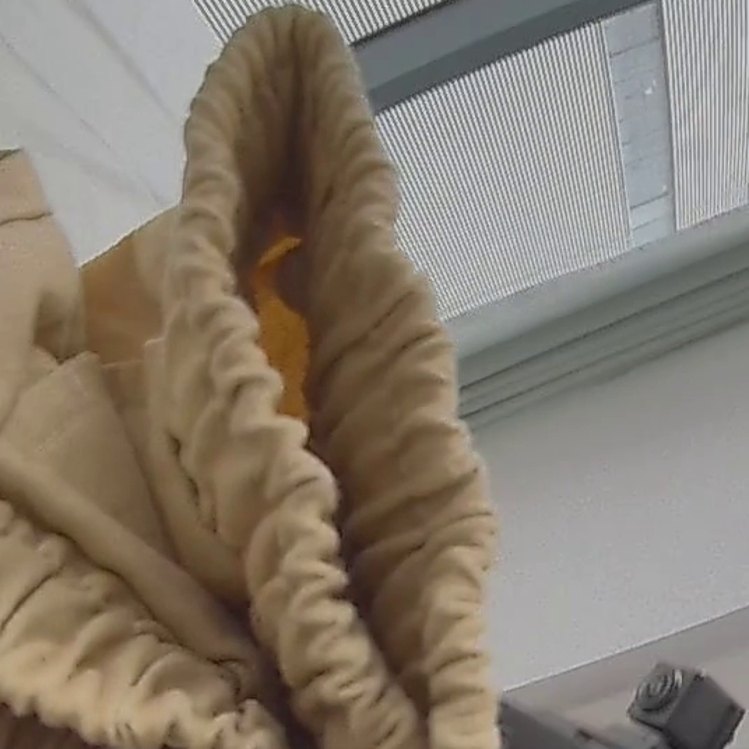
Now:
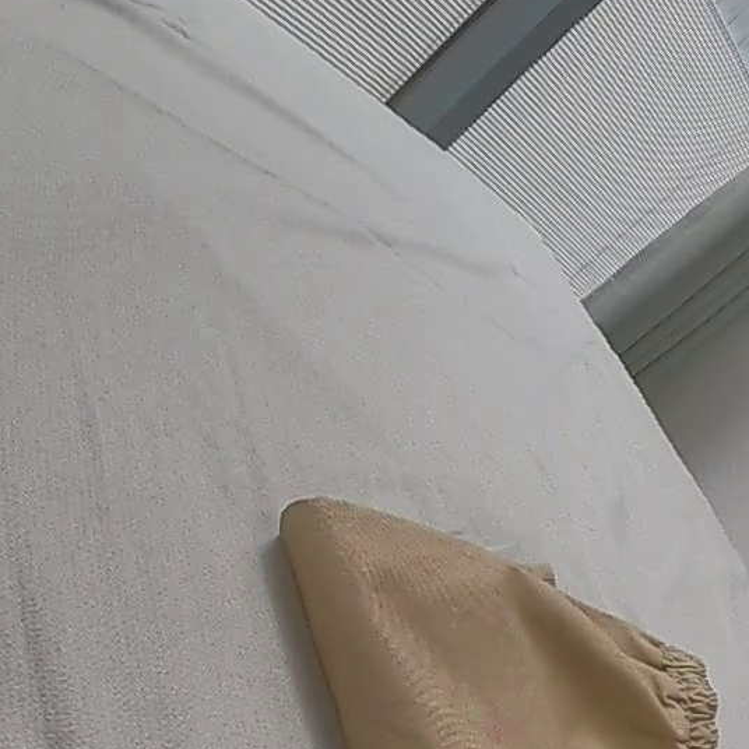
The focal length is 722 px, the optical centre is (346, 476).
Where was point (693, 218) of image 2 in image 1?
[527, 299]
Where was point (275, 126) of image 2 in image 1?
[92, 48]
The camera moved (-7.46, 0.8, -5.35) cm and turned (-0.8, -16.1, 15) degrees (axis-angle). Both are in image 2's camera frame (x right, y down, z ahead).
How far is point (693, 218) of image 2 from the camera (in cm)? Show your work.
Match in image 1: (527, 299)
Lens distortion: too large to triangulate
Estimated depth ≈ 159.0 cm
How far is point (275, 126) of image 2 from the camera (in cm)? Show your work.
Match in image 1: (92, 48)
Lens distortion: too large to triangulate
Estimated depth ≈ 59.9 cm
